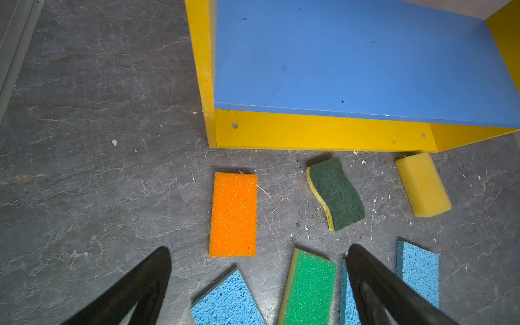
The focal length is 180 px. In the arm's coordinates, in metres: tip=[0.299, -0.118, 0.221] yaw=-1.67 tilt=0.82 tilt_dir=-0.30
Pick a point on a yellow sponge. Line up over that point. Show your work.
Yellow sponge: at (425, 190)
Where the gripper would land: (233, 235)
Gap right in the picture ~ 0.366 m
Gap up in the picture ~ 0.071 m
Picture right, in the arm's axes = (cos(yaw), sin(yaw)) = (cos(-1.67), sin(-1.67)) = (-0.099, -0.995)
Picture up, in the arm's axes = (-sin(yaw), cos(yaw)) = (0.995, -0.099)
Move = gap right * picture right + gap up * picture up = 0.366 * (-0.099, -0.995) + 0.071 * (0.995, -0.099) = (0.034, -0.371) m
New position = tip + move = (0.299, -0.118) + (0.034, -0.371) = (0.333, -0.489) m
Length of the move = sqrt(0.034**2 + (-0.371)**2) = 0.373 m
Lined up before moving (within 0.02 m)? 0.373 >= 0.02, so no
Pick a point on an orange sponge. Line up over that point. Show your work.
Orange sponge: at (233, 213)
Where the gripper would land: (233, 235)
Gap right in the picture ~ -0.002 m
Gap up in the picture ~ 0.029 m
Picture right, in the arm's axes = (cos(yaw), sin(yaw)) = (cos(-1.67), sin(-1.67)) = (-0.099, -0.995)
Picture up, in the arm's axes = (-sin(yaw), cos(yaw)) = (0.995, -0.099)
Move = gap right * picture right + gap up * picture up = -0.002 * (-0.099, -0.995) + 0.029 * (0.995, -0.099) = (0.029, -0.001) m
New position = tip + move = (0.299, -0.118) + (0.029, -0.001) = (0.328, -0.119) m
Length of the move = sqrt(0.029**2 + (-0.001)**2) = 0.029 m
Lined up before moving (within 0.02 m)? 0.029 >= 0.02, so no
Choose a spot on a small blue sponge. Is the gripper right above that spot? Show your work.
Small blue sponge: at (226, 305)
Where the gripper would land: (233, 235)
Gap right in the picture ~ -0.006 m
Gap up in the picture ~ -0.084 m
Picture right, in the arm's axes = (cos(yaw), sin(yaw)) = (cos(-1.67), sin(-1.67)) = (-0.099, -0.995)
Picture up, in the arm's axes = (-sin(yaw), cos(yaw)) = (0.995, -0.099)
Move = gap right * picture right + gap up * picture up = -0.006 * (-0.099, -0.995) + (-0.084) * (0.995, -0.099) = (-0.083, 0.014) m
New position = tip + move = (0.299, -0.118) + (-0.083, 0.014) = (0.216, -0.104) m
Length of the move = sqrt((-0.083)**2 + 0.014**2) = 0.084 m
Lined up (within 0.02 m)? 0.084 >= 0.02, so no
